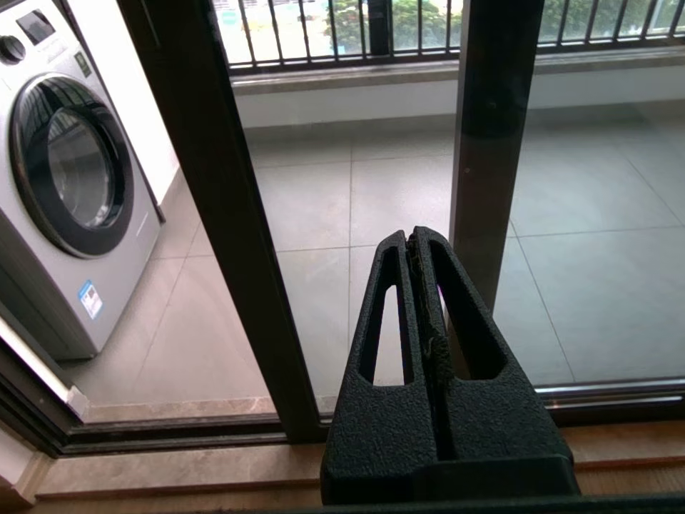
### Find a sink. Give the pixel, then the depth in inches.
I don't see any sink in this image.

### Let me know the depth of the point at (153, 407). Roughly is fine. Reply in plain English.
The point at (153, 407) sits about 53 inches away.

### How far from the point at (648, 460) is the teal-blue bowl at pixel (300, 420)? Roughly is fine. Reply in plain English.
I don't see the teal-blue bowl anywhere in the frame.

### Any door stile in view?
Yep.

